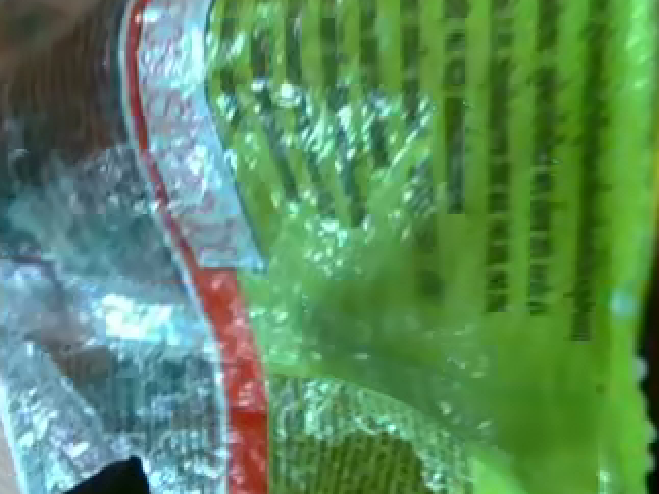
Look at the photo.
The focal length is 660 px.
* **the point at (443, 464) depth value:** 9.3 centimeters
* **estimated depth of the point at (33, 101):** 11.5 centimeters
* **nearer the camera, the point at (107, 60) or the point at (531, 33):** The point at (531, 33)
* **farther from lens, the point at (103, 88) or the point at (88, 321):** The point at (88, 321)
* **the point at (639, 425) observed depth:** 7.6 centimeters
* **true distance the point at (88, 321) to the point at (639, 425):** 9.5 centimeters
